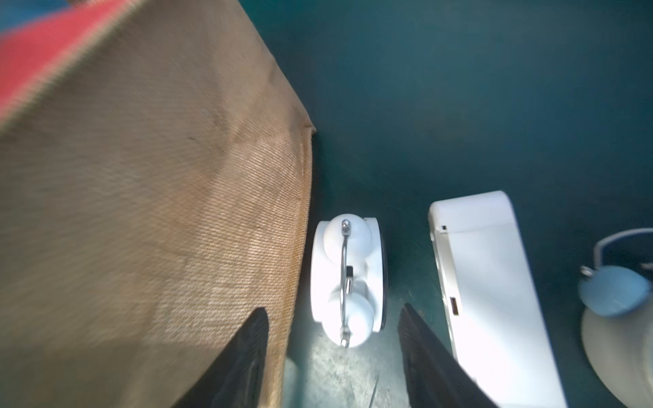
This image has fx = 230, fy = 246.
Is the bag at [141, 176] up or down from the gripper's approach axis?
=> up
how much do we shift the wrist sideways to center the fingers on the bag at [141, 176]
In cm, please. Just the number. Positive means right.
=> -8.2
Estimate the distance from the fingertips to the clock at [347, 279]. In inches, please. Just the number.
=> 1.9
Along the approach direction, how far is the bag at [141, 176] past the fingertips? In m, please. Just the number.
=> 0.032
